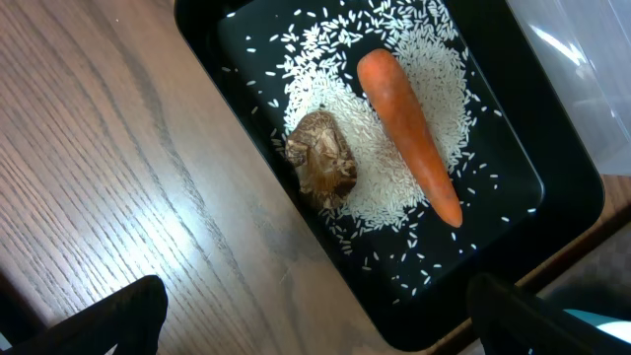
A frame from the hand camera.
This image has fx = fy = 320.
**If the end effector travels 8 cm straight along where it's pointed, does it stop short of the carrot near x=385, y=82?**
yes

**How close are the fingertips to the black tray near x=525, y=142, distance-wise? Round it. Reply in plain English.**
The black tray is 23 cm away.

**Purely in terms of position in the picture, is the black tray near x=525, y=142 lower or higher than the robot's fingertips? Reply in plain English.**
In the picture, the black tray near x=525, y=142 appears higher than the robot's fingertips.

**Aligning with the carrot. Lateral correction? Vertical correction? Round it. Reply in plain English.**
Jog 4 cm to the right and 4 cm up.

